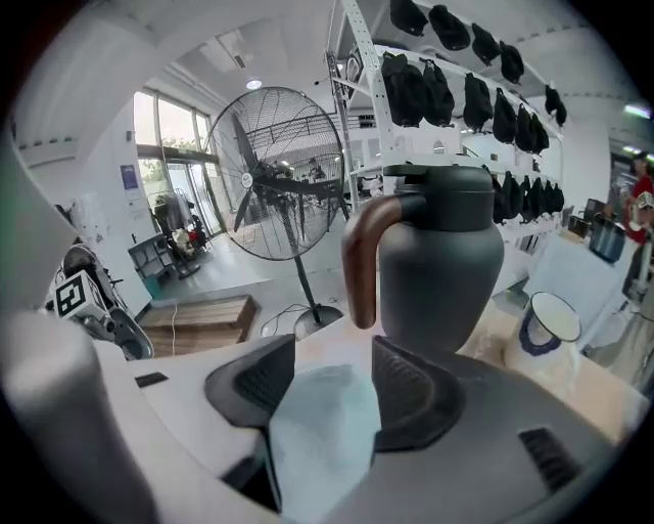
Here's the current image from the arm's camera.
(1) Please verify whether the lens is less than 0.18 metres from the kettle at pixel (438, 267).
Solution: Yes
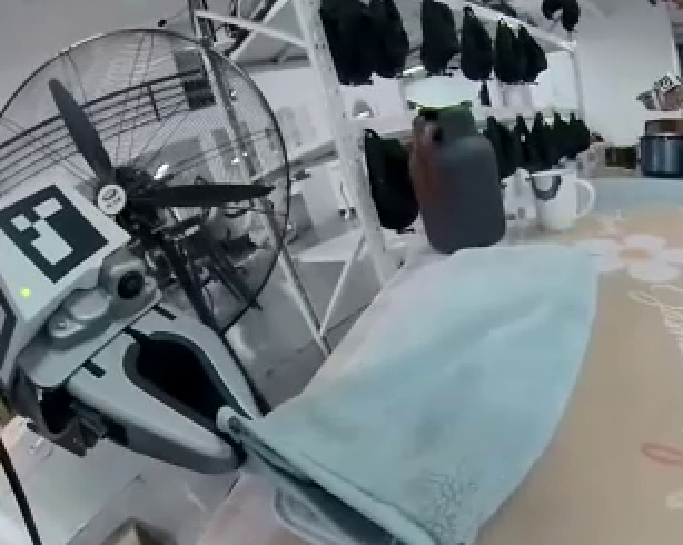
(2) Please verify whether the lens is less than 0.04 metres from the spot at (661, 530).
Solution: No
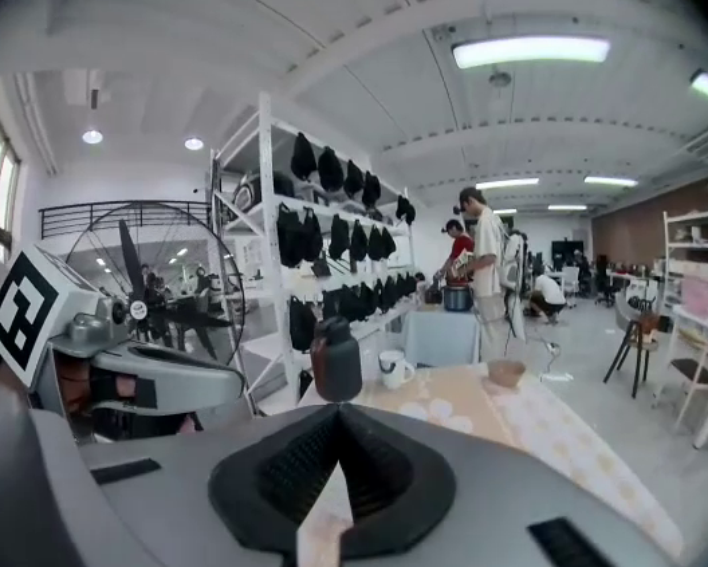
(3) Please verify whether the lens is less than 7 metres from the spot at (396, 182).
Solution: Yes
